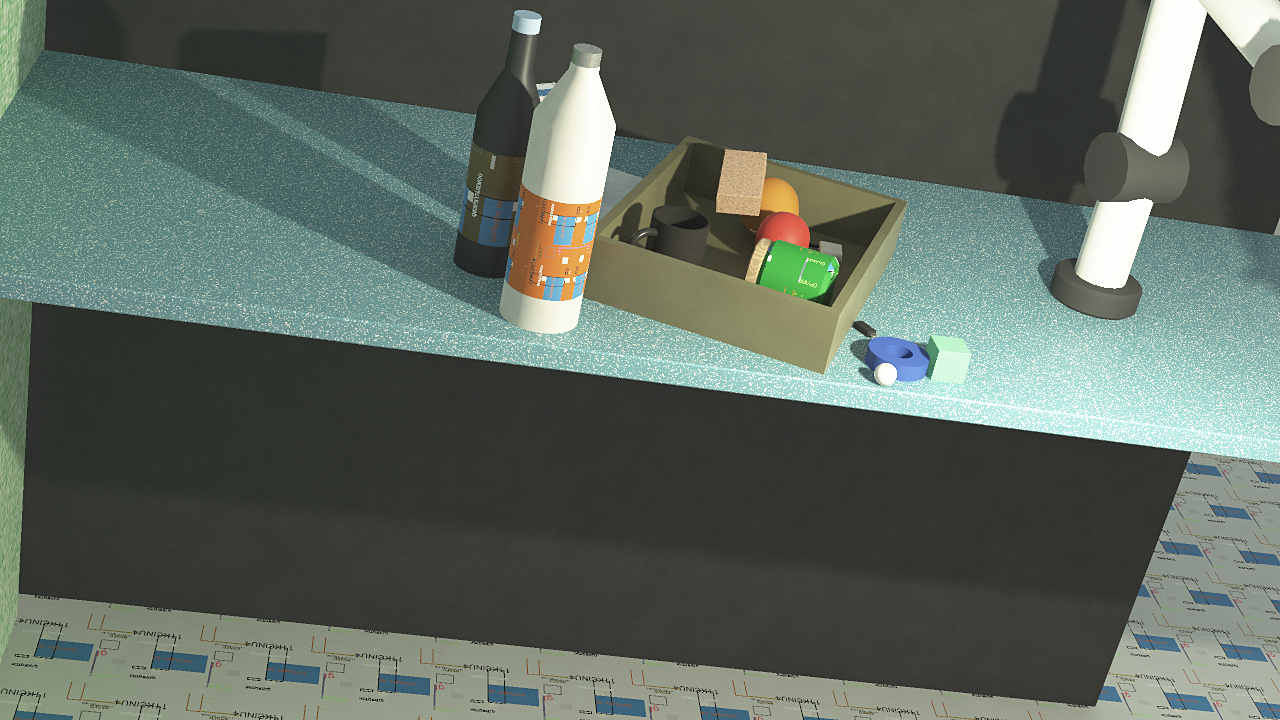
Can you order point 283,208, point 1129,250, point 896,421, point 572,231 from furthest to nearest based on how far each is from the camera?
point 896,421 > point 1129,250 > point 283,208 > point 572,231

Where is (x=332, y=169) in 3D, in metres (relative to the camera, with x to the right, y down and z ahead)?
(-0.381, -0.236, 2.327)

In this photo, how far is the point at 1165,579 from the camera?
12.149 feet

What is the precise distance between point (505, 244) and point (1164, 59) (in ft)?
2.706

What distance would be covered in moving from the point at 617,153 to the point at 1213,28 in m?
0.885

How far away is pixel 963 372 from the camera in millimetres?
2122

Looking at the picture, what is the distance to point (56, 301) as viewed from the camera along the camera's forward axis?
6.386ft

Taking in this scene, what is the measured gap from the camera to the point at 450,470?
2.937 meters

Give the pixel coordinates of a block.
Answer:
[947,359]

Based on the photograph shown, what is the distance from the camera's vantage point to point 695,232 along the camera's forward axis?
2153mm

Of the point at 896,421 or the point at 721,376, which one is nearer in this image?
the point at 721,376

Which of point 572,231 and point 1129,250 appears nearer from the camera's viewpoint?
point 572,231

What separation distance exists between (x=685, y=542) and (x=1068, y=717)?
759 mm

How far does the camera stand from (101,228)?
2.062m

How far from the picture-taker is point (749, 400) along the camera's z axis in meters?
2.922

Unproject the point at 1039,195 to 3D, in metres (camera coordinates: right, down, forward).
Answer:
(0.595, -0.245, 2.796)

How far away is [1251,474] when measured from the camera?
418.3cm

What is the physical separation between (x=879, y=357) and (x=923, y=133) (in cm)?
72.3
